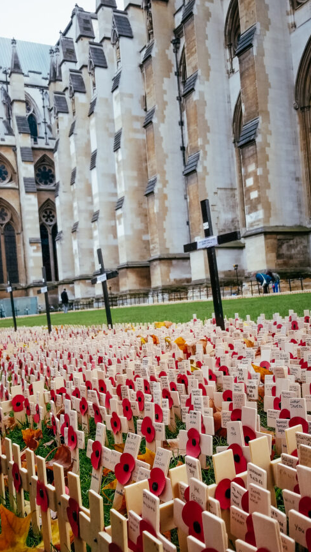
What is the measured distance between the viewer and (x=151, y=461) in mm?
2126

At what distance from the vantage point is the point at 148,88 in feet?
74.0

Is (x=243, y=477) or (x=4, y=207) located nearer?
(x=243, y=477)

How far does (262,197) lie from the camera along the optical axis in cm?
1609

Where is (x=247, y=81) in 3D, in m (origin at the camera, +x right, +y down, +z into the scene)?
(3.16, -6.65, 16.65)

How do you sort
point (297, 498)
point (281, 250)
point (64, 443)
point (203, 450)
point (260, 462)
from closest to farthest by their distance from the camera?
point (297, 498) → point (260, 462) → point (203, 450) → point (64, 443) → point (281, 250)

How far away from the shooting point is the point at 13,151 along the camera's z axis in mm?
35274

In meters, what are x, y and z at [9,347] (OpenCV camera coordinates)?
(-2.08, 1.03, 6.73)

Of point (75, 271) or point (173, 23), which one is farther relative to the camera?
point (75, 271)

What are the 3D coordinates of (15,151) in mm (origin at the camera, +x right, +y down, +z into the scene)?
(-10317, -9168, 35247)

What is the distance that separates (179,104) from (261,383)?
21.2m

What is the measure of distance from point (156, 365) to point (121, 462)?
7.05 ft

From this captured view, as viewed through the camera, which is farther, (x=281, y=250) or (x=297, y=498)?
(x=281, y=250)

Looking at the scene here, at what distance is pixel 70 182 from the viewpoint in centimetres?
3225

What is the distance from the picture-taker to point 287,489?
1469 millimetres

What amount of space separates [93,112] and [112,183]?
13.6 feet

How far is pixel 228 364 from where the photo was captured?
3.50 meters

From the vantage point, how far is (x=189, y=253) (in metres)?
20.7

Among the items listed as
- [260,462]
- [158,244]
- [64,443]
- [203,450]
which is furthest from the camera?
[158,244]

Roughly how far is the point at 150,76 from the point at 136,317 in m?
14.5

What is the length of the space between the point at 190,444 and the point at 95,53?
29.0 m

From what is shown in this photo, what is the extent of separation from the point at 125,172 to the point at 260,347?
20.9 meters

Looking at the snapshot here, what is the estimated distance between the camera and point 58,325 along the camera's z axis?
1294 centimetres
